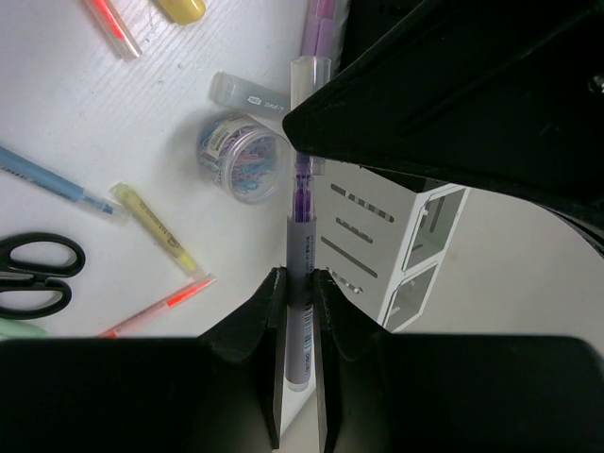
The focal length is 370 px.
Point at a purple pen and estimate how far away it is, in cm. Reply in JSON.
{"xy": [311, 71], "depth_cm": 12.6}
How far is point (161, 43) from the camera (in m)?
0.238
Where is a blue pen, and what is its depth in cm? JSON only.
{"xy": [108, 208], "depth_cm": 25.7}
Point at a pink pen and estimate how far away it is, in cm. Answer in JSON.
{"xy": [317, 38], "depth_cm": 30.5}
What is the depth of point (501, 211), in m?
0.650
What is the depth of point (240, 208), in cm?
35.0
